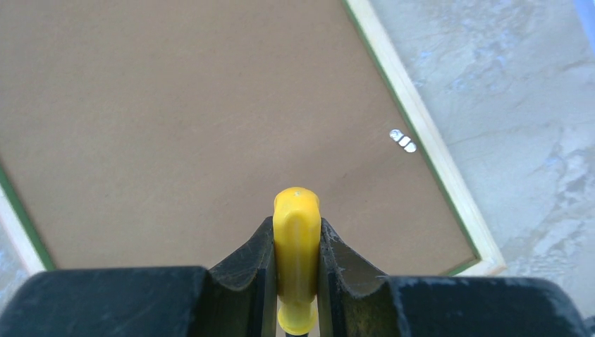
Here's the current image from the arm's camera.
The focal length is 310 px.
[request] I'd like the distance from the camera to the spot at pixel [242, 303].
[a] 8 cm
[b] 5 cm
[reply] [b]
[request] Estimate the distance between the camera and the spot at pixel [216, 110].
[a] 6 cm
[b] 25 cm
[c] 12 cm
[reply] [b]
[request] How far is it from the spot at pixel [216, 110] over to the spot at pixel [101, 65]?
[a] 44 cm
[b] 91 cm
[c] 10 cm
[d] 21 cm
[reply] [c]
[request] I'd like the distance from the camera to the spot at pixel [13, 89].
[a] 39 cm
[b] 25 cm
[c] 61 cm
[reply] [b]
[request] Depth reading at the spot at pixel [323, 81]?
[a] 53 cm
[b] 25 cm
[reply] [b]
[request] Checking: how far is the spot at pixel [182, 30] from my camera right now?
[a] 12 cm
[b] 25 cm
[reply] [b]
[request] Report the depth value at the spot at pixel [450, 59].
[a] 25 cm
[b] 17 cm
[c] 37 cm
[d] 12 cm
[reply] [a]
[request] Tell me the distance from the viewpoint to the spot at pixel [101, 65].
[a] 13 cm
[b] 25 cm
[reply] [b]
